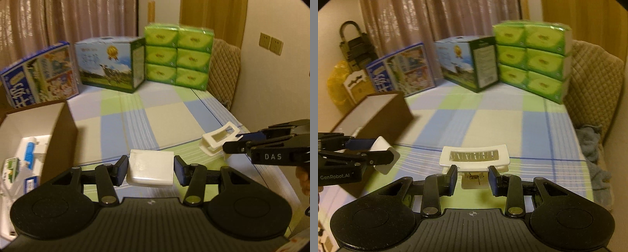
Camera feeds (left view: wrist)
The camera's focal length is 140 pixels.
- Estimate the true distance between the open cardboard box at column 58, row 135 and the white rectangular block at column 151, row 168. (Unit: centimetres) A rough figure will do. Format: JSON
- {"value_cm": 22}
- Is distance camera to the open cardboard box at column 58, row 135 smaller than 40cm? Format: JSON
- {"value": true}
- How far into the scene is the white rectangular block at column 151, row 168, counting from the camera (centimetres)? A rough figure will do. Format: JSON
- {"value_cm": 14}
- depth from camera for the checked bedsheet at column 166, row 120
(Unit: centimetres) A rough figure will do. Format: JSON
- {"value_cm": 44}
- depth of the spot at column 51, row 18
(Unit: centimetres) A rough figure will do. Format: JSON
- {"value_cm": 77}
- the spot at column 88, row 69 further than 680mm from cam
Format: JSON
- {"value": false}
